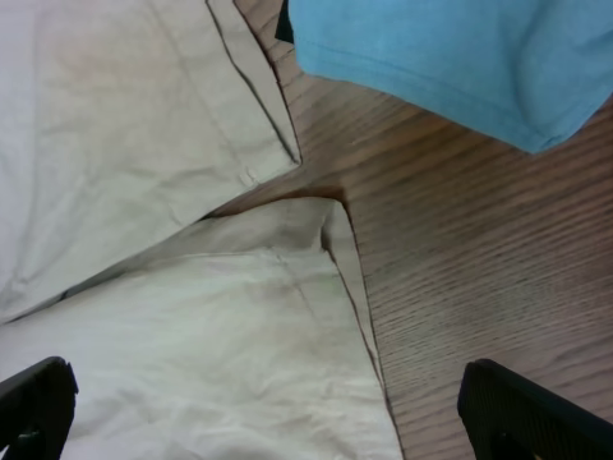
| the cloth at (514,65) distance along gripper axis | 13cm. |
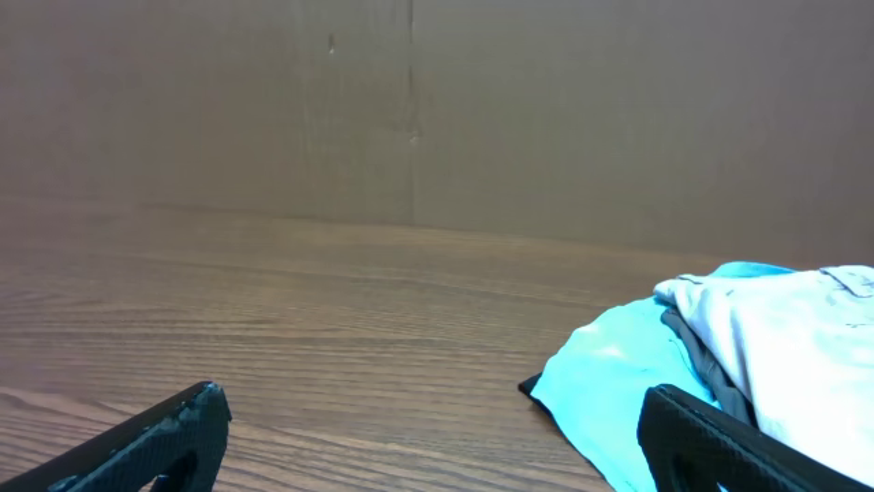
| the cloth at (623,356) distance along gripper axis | 23cm. |
